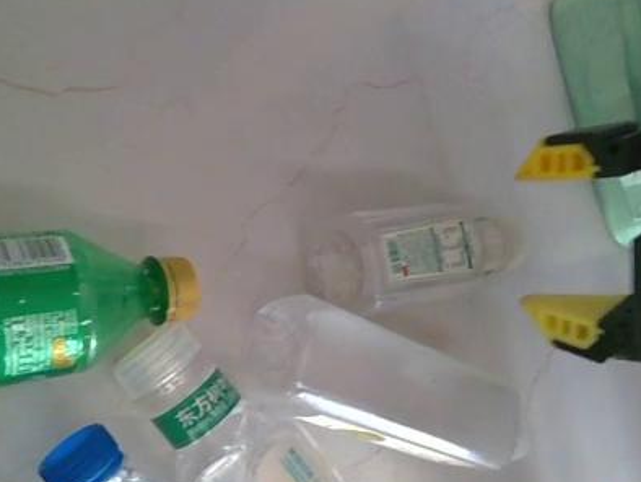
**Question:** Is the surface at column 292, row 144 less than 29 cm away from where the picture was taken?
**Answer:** Nope

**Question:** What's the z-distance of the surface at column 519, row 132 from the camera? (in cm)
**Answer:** 55.4 cm

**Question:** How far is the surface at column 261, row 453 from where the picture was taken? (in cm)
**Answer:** 28.1 cm

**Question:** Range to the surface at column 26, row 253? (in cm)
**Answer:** 23.8 cm

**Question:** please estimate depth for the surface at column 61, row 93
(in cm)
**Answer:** 31.8 cm

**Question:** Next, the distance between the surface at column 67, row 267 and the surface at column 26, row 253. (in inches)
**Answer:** 0.6 in

